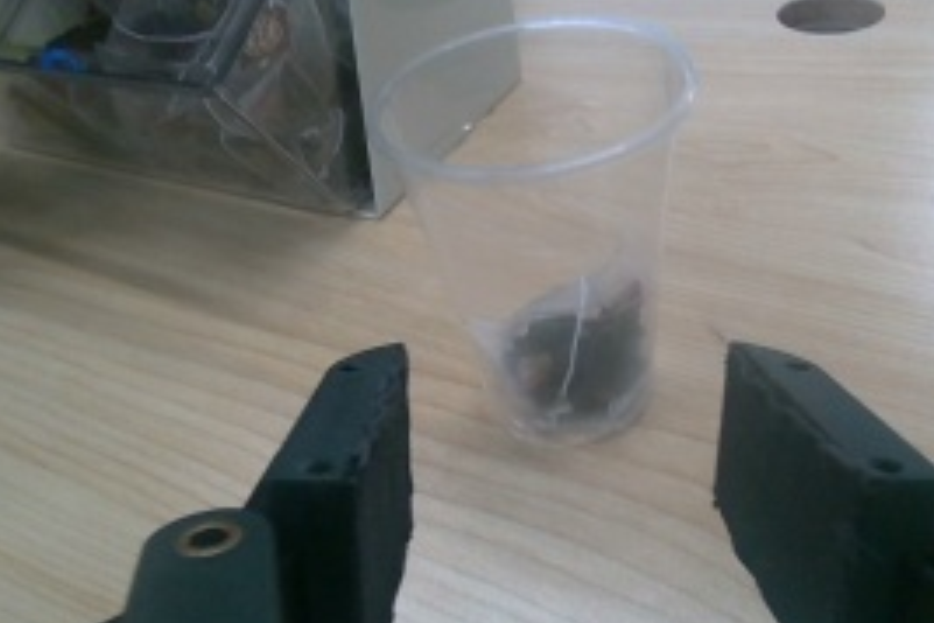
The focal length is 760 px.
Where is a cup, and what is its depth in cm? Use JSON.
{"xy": [533, 113], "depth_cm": 19.0}
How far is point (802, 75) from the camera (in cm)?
33.5
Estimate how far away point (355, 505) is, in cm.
7.3
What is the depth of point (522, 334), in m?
0.18
